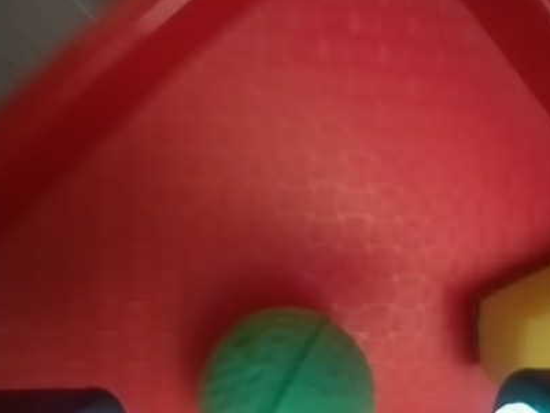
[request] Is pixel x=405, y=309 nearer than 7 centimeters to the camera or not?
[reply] no
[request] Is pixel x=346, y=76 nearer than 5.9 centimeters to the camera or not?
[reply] no
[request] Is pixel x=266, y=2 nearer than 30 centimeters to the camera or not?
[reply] yes
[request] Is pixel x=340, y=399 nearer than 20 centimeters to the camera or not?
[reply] yes
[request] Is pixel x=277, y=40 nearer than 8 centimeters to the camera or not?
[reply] no
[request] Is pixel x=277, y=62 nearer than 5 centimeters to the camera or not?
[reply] no
